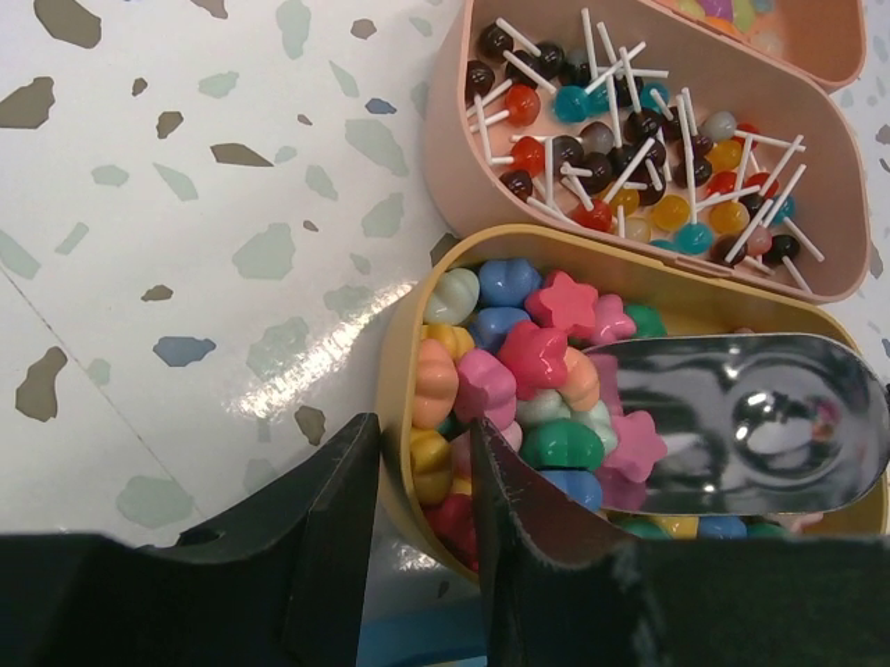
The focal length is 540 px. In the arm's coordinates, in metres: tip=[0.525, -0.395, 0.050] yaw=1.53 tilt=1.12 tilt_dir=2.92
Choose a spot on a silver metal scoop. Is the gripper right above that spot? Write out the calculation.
Silver metal scoop: at (773, 420)
Where the gripper would land: (424, 427)
Offset right in the picture ≈ 0.121 m
Offset up in the picture ≈ 0.005 m
Picture right, in the arm's axes = (cos(yaw), sin(yaw)) = (cos(1.53), sin(1.53)) = (0.041, 0.999)
Picture up, in the arm's axes = (-sin(yaw), cos(yaw)) = (-0.999, 0.041)
Move = offset right × picture right + offset up × picture up = 0.121 × (0.041, 0.999) + 0.005 × (-0.999, 0.041) = (0.000, 0.121) m
New position = tip + move = (0.525, -0.395) + (0.000, 0.121) = (0.525, -0.274) m
Distance to move = √(0.000² + 0.121²) = 0.121 m
Lined up (within 0.02 m)? 0.121 ≥ 0.02, so no
